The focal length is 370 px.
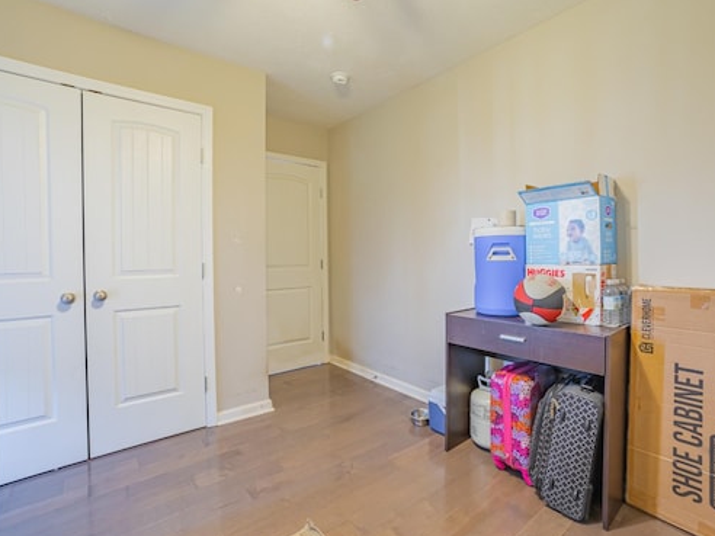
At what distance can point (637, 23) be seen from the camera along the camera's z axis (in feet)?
5.39

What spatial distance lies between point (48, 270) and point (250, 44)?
1.73 m

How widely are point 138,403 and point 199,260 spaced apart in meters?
0.92

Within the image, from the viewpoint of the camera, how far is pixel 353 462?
2.06 metres

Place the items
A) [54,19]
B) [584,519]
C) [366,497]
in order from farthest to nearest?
[54,19]
[366,497]
[584,519]

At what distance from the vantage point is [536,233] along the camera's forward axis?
1.86 metres

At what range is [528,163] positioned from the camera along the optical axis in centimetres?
212

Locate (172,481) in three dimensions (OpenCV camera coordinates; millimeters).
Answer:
(-925, 1081, 1987)

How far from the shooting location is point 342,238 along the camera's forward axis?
374 centimetres

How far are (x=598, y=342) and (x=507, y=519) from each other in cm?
85

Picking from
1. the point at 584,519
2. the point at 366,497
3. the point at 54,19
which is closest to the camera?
the point at 584,519

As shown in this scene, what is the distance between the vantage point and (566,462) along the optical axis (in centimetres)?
153

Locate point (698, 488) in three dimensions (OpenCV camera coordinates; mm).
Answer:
(1340, 865, 1352)

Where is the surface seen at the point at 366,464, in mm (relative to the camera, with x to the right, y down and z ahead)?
(64, 1066, 2037)

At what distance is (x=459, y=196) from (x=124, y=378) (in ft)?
7.87

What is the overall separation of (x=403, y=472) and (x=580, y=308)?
1.23 meters

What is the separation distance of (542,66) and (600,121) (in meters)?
0.50

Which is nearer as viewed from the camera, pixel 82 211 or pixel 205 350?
pixel 82 211

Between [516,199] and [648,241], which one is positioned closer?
[648,241]

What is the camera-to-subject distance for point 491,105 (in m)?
2.30

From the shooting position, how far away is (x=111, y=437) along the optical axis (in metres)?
2.29

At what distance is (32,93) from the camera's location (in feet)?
6.65

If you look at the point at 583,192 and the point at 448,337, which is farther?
the point at 448,337
